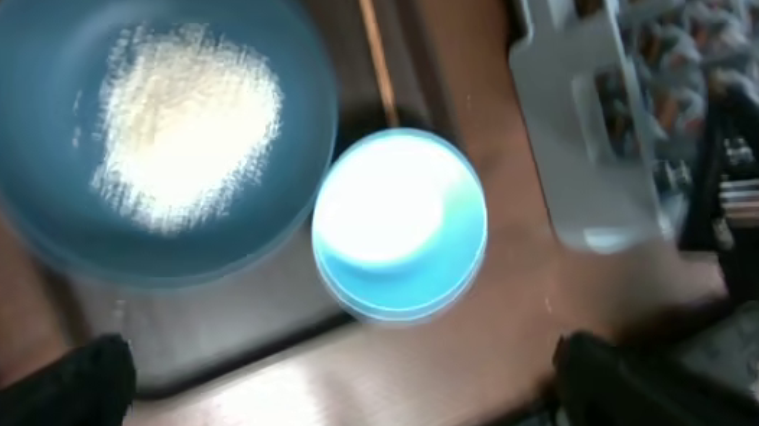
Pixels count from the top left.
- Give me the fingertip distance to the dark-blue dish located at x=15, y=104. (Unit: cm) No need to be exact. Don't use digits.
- Twenty-eight centimetres
